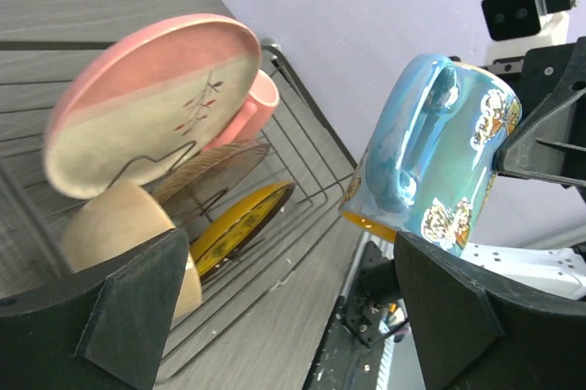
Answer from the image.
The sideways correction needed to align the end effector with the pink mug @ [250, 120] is 49 millimeters to the left.
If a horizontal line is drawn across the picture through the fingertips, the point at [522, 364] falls below it.
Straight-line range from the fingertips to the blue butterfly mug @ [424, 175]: 97 millimeters.
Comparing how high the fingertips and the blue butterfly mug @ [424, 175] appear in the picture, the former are lower.
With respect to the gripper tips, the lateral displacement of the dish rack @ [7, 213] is 234 millimeters to the left.
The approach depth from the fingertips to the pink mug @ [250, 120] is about 252 millimeters.
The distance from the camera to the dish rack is 294 millimeters.
